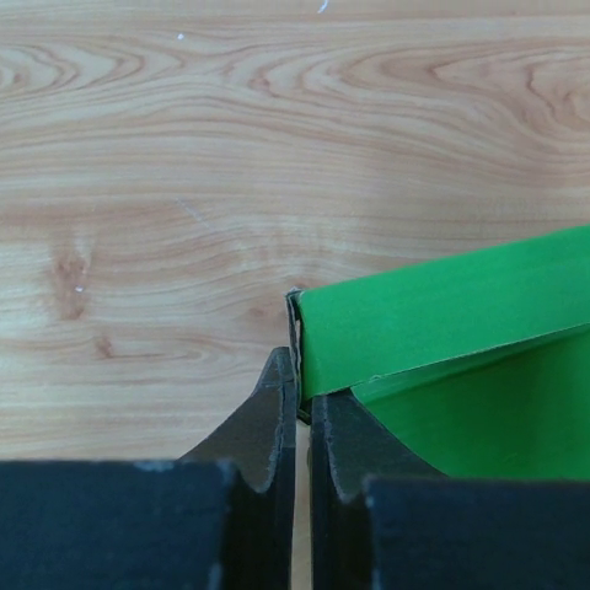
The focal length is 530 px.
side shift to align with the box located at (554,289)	right 5.3 cm
